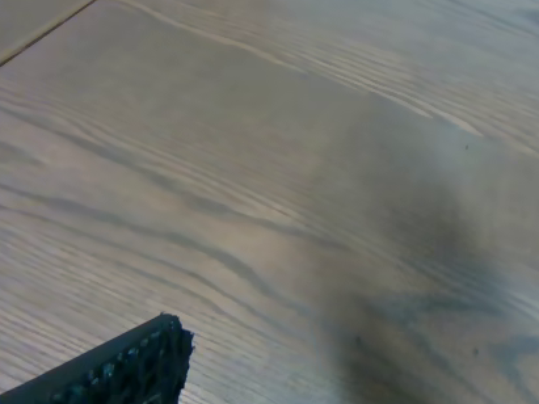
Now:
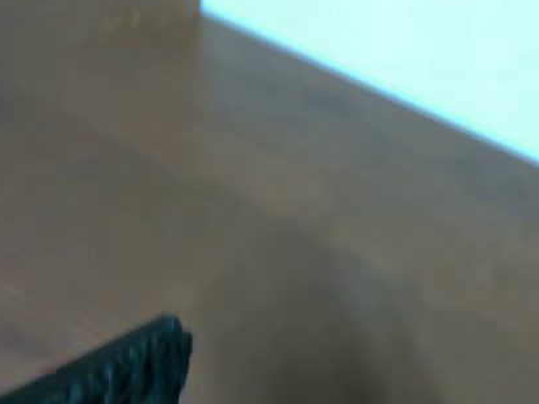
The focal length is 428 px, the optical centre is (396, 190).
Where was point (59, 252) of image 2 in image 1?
[210, 140]
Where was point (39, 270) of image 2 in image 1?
[201, 155]
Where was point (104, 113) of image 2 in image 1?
[204, 19]
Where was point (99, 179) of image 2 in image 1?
[218, 78]
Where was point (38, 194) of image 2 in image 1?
[180, 97]
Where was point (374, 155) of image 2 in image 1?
[446, 21]
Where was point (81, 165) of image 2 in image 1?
[202, 69]
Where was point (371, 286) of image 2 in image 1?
[456, 143]
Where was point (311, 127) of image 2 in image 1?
[382, 2]
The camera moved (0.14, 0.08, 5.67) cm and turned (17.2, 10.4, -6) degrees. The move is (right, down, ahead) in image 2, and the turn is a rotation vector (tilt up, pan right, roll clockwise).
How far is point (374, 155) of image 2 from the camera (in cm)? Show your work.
In image 1: (446, 21)
Lens distortion: small
Without the rotation = (446, 21) rotated by (-17.2, -10.4, 6) degrees = (377, 160)
Parallax in y = 160 - 155 = 5 px, too small to triangulate
Depth ≈ 55.5 cm
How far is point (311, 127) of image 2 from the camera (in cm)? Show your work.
In image 1: (382, 2)
Lens distortion: small
Without the rotation = (382, 2) rotated by (-17.2, -10.4, 6) degrees = (319, 135)
Parallax in x = 319 - 311 = 8 px, too small to triangulate
Depth ≈ 56.1 cm
